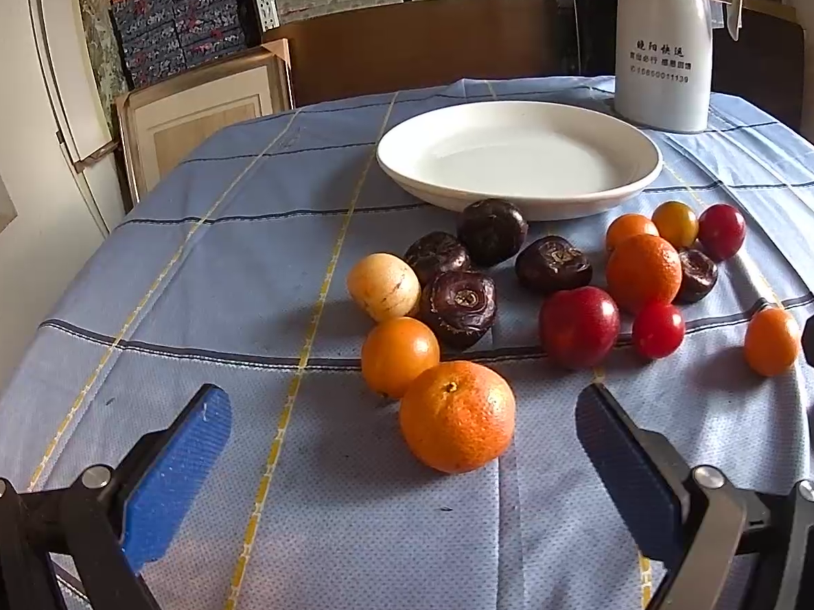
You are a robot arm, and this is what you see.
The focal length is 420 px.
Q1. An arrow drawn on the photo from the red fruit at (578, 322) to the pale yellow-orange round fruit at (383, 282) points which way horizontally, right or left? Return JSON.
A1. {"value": "left"}

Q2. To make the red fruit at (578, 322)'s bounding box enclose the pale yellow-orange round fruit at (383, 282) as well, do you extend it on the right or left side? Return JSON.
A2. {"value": "left"}

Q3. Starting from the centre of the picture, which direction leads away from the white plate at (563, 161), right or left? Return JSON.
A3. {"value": "left"}

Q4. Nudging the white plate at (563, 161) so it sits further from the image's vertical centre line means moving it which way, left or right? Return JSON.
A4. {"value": "right"}

